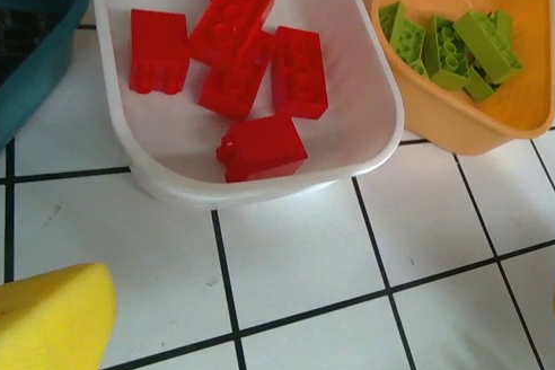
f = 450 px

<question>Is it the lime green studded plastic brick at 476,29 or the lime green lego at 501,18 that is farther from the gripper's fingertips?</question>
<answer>The lime green lego.</answer>
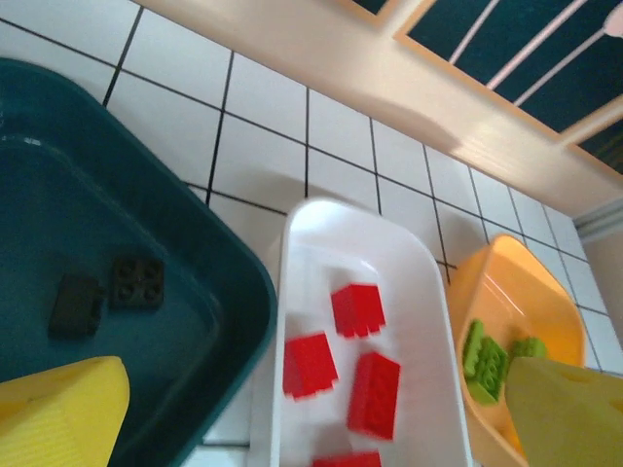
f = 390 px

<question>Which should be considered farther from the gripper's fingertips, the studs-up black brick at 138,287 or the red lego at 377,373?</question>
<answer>The red lego.</answer>
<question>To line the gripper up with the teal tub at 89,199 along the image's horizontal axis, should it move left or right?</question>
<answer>Left.</answer>
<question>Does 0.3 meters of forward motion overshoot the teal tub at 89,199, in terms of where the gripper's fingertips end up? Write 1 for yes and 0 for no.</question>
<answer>1</answer>
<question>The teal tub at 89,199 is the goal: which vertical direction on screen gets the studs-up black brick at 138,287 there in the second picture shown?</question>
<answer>Up.</answer>
